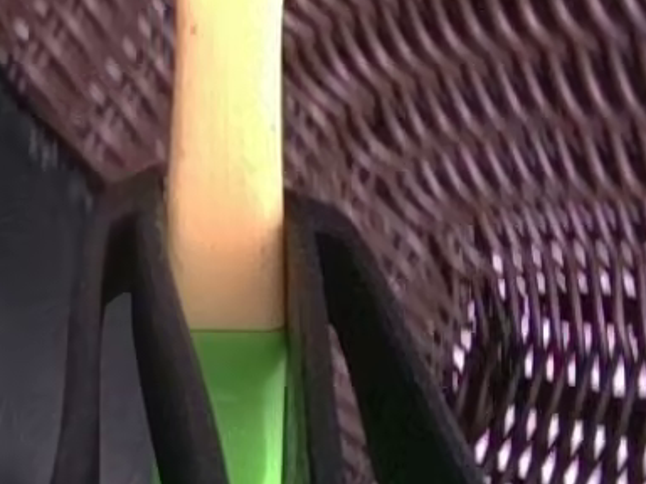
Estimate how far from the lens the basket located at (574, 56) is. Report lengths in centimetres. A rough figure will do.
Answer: 21 centimetres or so.
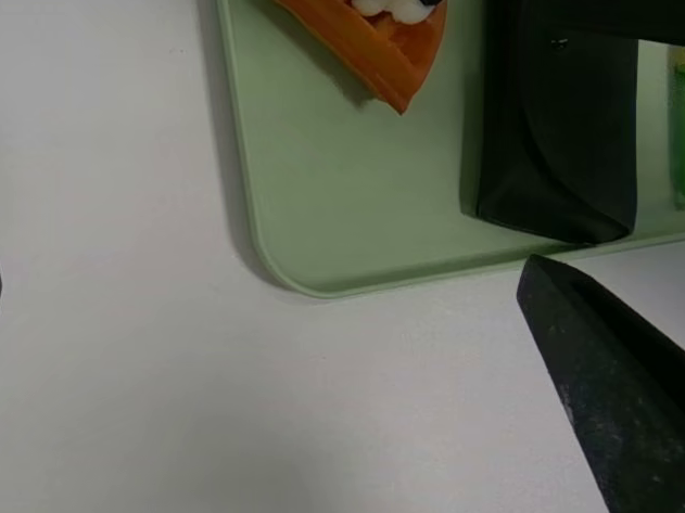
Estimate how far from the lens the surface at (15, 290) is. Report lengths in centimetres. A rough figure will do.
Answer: 26 centimetres or so.
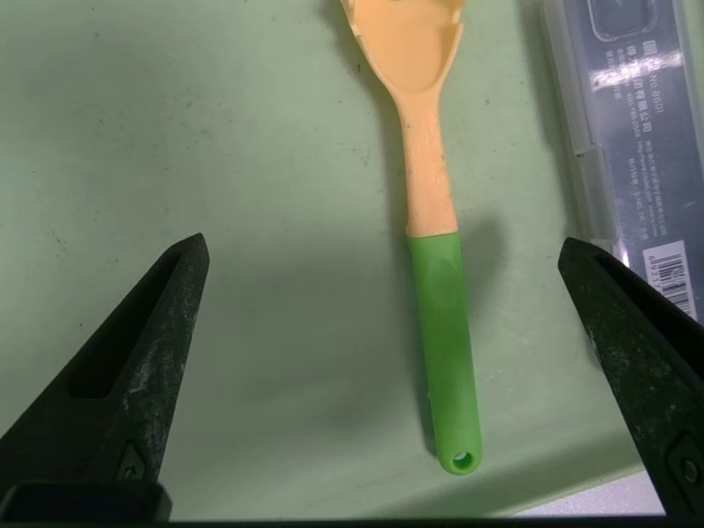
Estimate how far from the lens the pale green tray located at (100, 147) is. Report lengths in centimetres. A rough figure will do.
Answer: 14 centimetres or so.
